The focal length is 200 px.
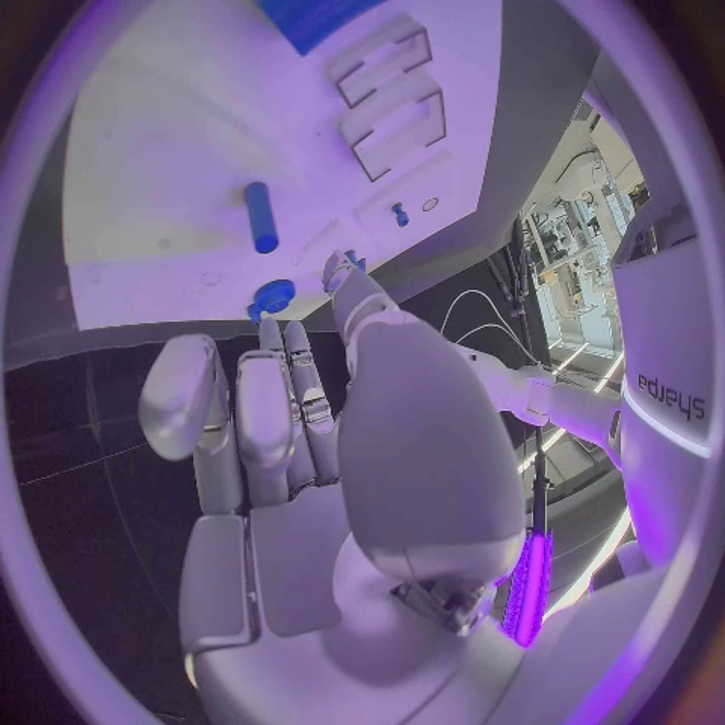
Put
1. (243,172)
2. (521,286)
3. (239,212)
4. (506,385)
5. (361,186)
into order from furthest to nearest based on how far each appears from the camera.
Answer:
(521,286) > (506,385) > (361,186) > (239,212) > (243,172)

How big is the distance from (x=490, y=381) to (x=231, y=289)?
1.496ft

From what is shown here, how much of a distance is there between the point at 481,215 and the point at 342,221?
0.880ft

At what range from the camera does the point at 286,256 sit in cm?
21.2

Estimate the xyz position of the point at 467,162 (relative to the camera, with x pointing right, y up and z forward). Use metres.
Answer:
(0.120, 0.172, 0.159)

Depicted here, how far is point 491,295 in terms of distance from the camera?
0.63m

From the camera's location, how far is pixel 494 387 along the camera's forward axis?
362 mm

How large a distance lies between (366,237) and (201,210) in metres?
0.19

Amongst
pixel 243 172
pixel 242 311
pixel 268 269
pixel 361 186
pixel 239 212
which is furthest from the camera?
pixel 242 311

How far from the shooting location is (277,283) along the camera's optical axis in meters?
0.25

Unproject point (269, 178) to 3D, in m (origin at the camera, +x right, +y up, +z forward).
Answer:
(-0.062, 0.105, 0.117)

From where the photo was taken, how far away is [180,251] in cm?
12.4

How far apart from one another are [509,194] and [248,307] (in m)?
0.45

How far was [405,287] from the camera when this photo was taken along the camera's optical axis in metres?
0.55

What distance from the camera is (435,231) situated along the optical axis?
0.965 ft

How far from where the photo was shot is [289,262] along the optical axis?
22.6 centimetres

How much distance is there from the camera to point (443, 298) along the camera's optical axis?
0.68 metres

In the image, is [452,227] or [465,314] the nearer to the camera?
[452,227]

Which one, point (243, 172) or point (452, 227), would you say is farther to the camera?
point (452, 227)

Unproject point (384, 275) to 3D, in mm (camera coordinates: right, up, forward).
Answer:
(59, 141, 403)

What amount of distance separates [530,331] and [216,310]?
5.238 ft

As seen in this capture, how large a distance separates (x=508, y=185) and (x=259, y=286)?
386 mm

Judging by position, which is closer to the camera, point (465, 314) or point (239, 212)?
point (239, 212)
